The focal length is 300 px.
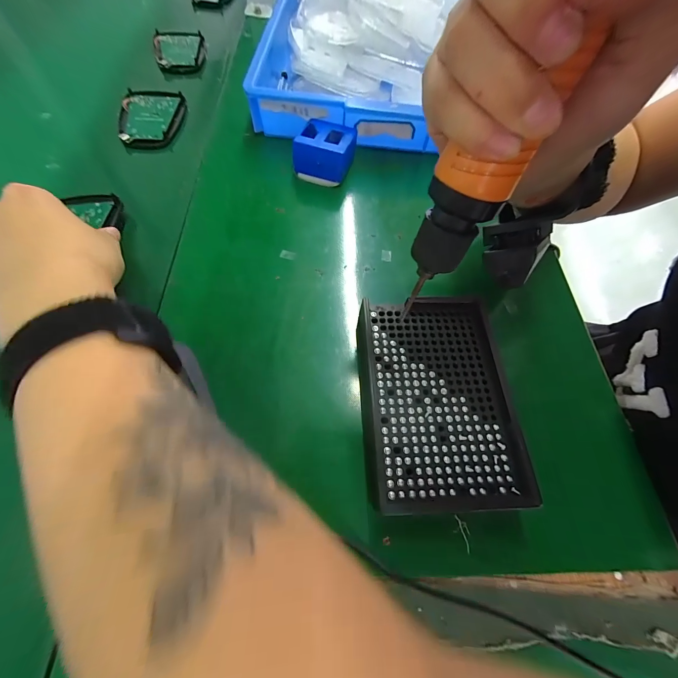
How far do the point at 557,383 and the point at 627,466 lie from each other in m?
0.086

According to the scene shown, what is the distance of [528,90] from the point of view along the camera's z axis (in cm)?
9.2

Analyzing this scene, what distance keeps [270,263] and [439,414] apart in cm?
17.7

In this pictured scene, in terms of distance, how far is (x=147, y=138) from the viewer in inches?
12.27

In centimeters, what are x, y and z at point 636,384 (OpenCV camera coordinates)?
(21.1, 3.2, 21.2)

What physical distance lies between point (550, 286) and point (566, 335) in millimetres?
53

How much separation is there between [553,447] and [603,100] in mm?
284

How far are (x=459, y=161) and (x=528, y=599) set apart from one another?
0.737 ft

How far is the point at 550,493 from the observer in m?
0.260

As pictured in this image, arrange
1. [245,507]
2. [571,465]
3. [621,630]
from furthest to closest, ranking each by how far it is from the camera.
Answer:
1. [571,465]
2. [621,630]
3. [245,507]

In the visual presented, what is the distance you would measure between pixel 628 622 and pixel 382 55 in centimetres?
55.1

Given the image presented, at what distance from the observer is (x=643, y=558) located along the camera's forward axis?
0.661 feet

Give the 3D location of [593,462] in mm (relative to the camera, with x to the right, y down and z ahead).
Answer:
(223, 108, 263)

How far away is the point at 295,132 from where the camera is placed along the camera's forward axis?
322 mm

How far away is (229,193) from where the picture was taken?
28.6cm

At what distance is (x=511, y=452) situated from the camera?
0.182m

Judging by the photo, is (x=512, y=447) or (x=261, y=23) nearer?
(x=512, y=447)

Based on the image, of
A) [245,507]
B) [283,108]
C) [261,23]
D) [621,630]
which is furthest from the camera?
[261,23]

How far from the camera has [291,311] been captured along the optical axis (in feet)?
0.765

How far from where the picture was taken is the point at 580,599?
0.545 feet

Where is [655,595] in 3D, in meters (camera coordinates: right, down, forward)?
(0.178, 0.144, 0.168)

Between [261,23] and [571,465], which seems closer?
[571,465]

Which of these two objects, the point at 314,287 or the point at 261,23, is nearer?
the point at 314,287
